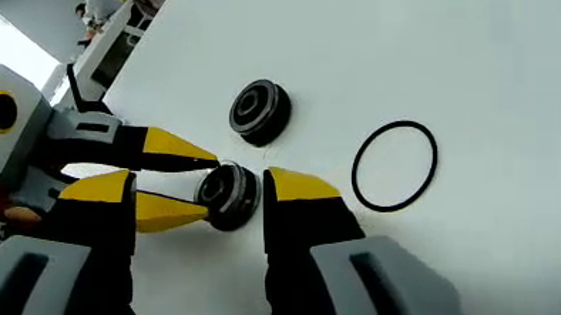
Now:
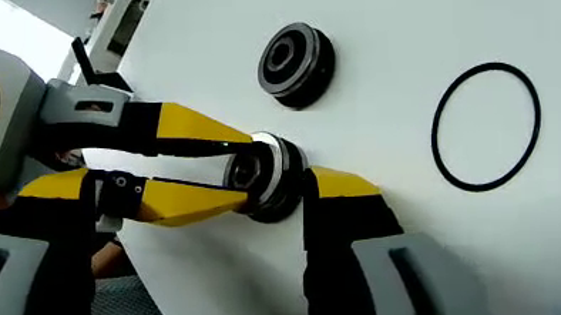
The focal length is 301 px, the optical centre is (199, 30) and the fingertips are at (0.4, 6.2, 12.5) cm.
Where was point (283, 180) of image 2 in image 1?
[240, 196]
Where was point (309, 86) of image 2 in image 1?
[267, 129]
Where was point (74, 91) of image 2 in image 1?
[75, 115]
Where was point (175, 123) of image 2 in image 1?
[158, 142]
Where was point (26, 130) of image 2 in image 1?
[32, 142]
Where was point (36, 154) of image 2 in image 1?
[37, 164]
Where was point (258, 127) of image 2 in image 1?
[224, 157]
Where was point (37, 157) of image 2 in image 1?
[39, 166]
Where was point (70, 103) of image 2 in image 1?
[72, 124]
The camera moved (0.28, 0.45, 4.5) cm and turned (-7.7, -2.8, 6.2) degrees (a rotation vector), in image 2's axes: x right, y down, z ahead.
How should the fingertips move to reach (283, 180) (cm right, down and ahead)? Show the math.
Match in image 1: (240, 196)
Lens distortion: too large to triangulate
Depth by eye ≈ 11.4 cm
Right of the camera ≈ 3.6 cm
Down from the camera ≈ 6.4 cm
Offset = (right, down, depth) − fingertips = (3.6, 6.4, 11.4) − (0.4, 6.2, 12.5) = (3.2, 0.2, -1.1) cm
Would closing now pinch that exact spot? maybe
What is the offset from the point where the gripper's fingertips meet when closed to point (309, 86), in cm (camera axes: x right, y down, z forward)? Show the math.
Match in image 1: (267, 129)
Lens distortion: too large to triangulate
Depth by eye ≈ 13.8 cm
Right of the camera ≈ 5.4 cm
Down from the camera ≈ 2.7 cm
Offset = (right, down, depth) − fingertips = (5.4, 2.7, 13.8) − (0.4, 6.2, 12.5) = (5.0, -3.5, 1.3) cm
Would closing now pinch that exact spot? no
